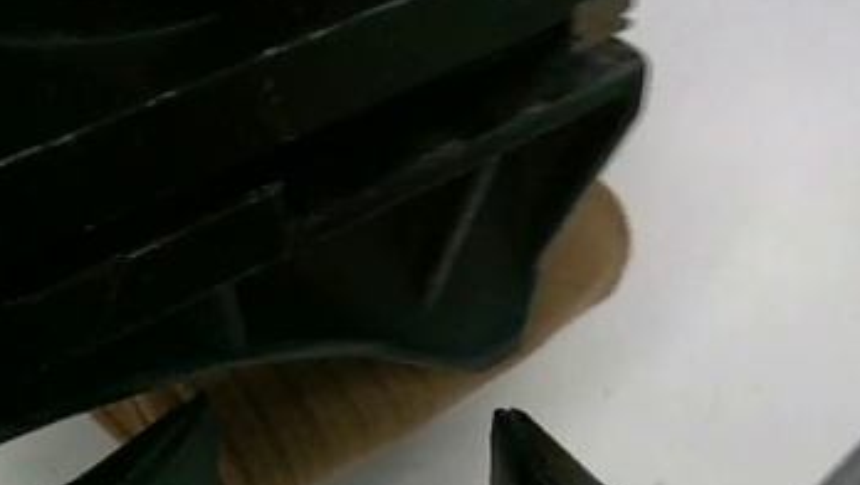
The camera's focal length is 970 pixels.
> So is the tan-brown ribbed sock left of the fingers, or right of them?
Easy: left.
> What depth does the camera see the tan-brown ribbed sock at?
I'd estimate 16.9cm.
